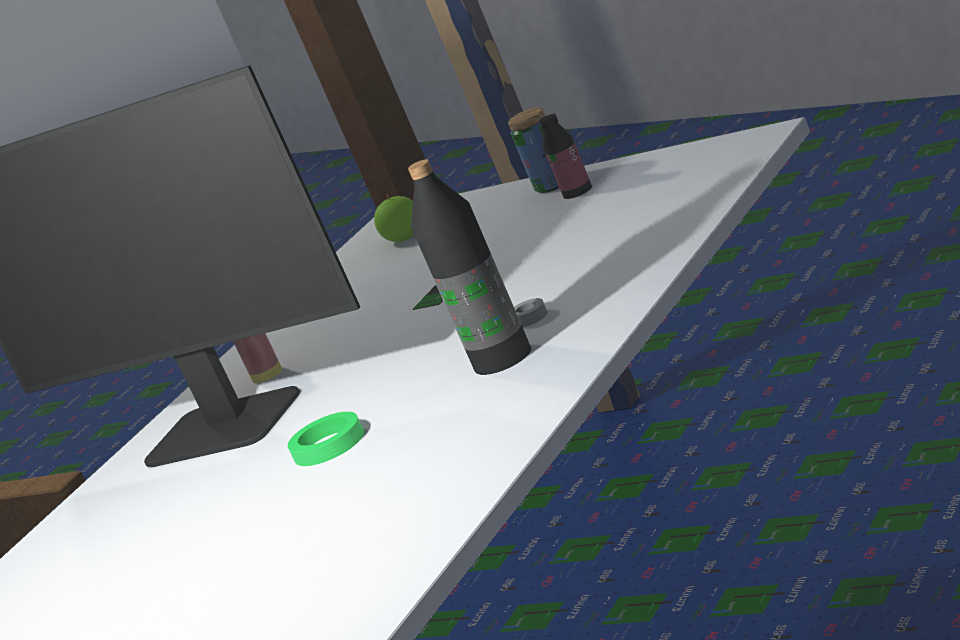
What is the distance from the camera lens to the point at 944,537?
12.360ft

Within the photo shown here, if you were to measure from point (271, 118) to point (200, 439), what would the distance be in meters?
0.539

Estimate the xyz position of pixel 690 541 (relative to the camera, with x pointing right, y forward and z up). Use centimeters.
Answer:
(42.5, 413.9, -44.8)

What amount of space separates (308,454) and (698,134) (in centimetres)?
397.4

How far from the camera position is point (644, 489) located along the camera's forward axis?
14.551 ft

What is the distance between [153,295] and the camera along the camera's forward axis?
303.7cm

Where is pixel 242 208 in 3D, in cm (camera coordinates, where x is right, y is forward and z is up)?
(-33.8, 291.5, 15.9)

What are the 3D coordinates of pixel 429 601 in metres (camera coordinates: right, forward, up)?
(-0.058, 2.348, -0.323)

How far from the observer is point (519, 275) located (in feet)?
10.565

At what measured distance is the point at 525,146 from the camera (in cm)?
352.8

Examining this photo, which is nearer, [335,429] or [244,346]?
[335,429]

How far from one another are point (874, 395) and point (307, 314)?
5.983ft

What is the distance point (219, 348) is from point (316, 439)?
3.697 meters

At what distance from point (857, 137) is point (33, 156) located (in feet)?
11.384

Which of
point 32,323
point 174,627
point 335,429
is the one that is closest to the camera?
point 174,627

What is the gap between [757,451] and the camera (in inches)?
172.69

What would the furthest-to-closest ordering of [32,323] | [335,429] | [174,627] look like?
[32,323]
[335,429]
[174,627]

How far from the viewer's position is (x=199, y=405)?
3.117 m

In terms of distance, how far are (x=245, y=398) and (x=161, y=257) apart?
11.53 inches

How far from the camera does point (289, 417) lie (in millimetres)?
3048

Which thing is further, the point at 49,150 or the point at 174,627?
the point at 49,150

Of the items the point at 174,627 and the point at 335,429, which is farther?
the point at 335,429

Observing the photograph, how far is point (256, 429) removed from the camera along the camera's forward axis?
302.7 cm
